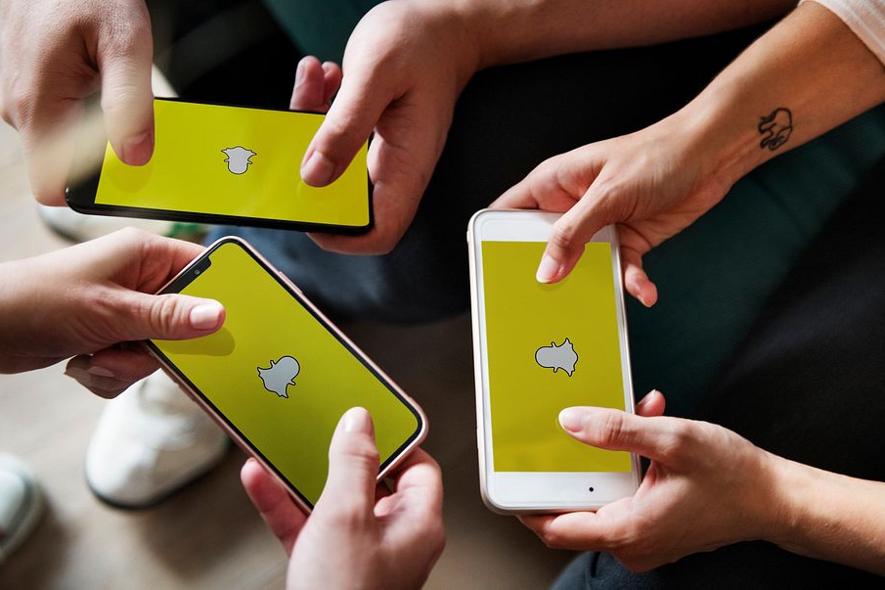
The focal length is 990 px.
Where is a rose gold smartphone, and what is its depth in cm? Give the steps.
Position in the image: (282, 372)
Endpoints: (180, 272), (385, 472)
Size in pixels = √((385 − 180)² + (472 − 272)²) = 286 px
Physical size ≈ 15.5 cm
Depth = focal length × physical size / size in pixels = 990 × 15.5 / 286 = 53.7 cm
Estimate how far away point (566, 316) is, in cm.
53.5
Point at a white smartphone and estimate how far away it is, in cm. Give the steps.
Position in the image: (546, 365)
Endpoints: (531, 212), (557, 509)
Size in pixels = √((557 − 531)² + (509 − 212)²) = 298 px
Physical size ≈ 15.9 cm
Depth = focal length × physical size / size in pixels = 990 × 15.9 / 298 = 52.8 cm
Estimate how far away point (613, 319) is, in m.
0.540
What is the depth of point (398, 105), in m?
0.541
